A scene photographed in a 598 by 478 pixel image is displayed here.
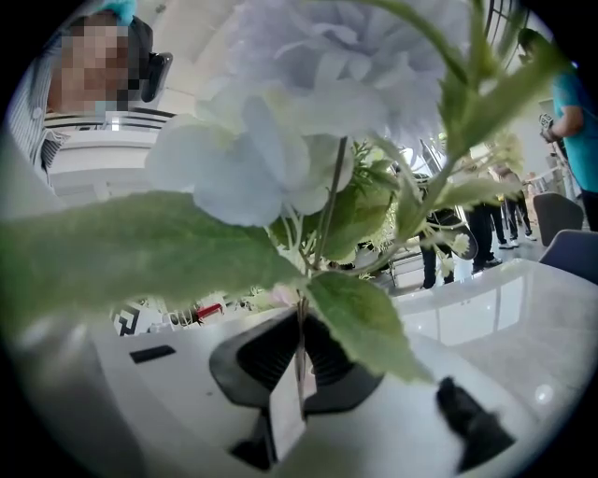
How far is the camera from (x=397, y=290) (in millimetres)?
2003

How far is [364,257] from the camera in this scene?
2861mm
